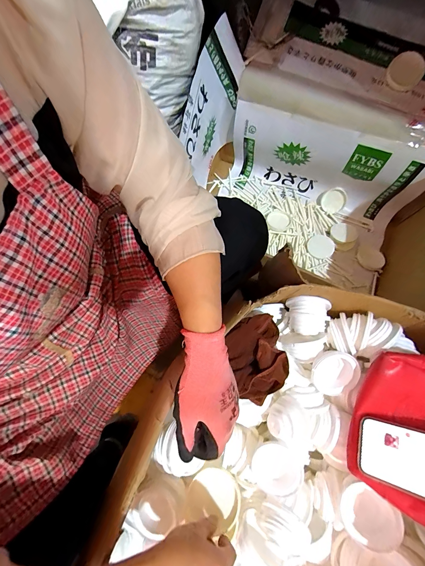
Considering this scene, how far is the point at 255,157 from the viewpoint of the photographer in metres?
0.84

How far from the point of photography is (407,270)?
0.97 metres

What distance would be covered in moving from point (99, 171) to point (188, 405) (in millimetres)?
251

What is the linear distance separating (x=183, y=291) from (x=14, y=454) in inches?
11.76

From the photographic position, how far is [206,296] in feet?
0.92

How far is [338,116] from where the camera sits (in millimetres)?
665

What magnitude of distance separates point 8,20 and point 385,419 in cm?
52.7

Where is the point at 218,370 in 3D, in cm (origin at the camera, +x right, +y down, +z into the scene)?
(0.6, 9.4, 26.9)

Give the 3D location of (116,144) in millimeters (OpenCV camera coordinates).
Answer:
(-87, -125, 227)

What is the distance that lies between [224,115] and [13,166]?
2.332 ft

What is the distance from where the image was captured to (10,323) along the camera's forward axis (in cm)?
21.0

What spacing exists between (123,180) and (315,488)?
51.5cm

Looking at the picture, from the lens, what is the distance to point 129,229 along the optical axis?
38.1cm

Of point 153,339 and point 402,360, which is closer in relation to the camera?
point 402,360

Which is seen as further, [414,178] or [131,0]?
[414,178]

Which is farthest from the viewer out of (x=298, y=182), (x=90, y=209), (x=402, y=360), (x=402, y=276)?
(x=402, y=276)

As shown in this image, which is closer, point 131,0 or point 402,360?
point 402,360

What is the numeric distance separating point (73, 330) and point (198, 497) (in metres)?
0.32

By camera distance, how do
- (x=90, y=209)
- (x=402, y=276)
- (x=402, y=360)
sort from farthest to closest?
(x=402, y=276)
(x=402, y=360)
(x=90, y=209)

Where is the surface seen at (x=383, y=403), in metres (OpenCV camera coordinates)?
(0.242, 0.170, 0.355)

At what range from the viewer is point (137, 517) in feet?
1.25

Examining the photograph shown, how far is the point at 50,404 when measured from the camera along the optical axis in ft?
1.18

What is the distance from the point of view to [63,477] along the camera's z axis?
1.140ft
